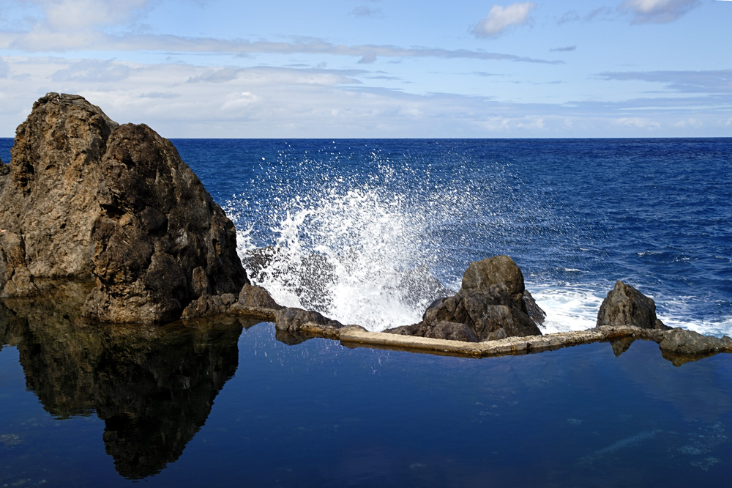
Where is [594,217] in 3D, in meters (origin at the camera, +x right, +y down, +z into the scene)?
(13.13, -1.50, 36.09)

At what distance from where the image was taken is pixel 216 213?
15445 millimetres

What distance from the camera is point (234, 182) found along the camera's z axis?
53.7m

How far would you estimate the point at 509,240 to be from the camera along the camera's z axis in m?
29.7

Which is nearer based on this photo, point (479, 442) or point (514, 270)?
point (479, 442)

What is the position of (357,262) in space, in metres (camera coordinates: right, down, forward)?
(-0.27, 0.59, 19.94)

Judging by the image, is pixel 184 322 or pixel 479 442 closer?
pixel 479 442

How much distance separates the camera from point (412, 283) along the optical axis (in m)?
18.7

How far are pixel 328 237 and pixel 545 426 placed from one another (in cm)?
1980

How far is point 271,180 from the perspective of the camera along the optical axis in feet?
185

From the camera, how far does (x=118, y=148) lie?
44.4ft

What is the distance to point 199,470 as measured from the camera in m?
7.09

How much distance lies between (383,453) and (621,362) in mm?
5232

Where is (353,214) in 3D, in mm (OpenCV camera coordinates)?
(-595, -1376, 29094)

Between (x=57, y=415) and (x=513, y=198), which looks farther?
(x=513, y=198)

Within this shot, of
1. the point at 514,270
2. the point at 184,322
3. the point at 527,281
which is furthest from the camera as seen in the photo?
the point at 527,281

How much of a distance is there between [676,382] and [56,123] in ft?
52.2

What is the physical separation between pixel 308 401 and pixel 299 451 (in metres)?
1.54

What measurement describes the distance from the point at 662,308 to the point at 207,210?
14.0m

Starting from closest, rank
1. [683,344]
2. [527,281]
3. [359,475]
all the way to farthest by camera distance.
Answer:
[359,475]
[683,344]
[527,281]

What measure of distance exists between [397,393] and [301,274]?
9351mm

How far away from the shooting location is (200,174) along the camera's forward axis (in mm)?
59312

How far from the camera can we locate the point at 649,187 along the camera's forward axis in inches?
1922
